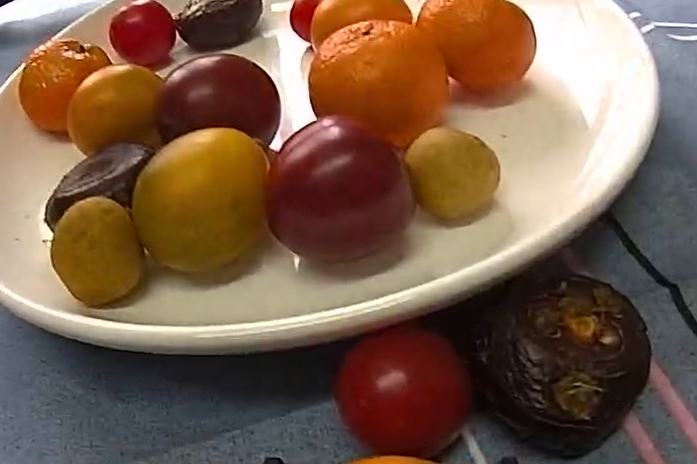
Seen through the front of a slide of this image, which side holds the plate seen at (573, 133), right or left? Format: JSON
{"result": "right"}
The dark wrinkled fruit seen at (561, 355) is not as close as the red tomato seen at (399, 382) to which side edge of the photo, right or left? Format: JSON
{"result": "left"}
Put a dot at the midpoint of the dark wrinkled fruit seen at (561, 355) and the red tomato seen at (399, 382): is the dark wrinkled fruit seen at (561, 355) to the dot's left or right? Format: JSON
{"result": "right"}
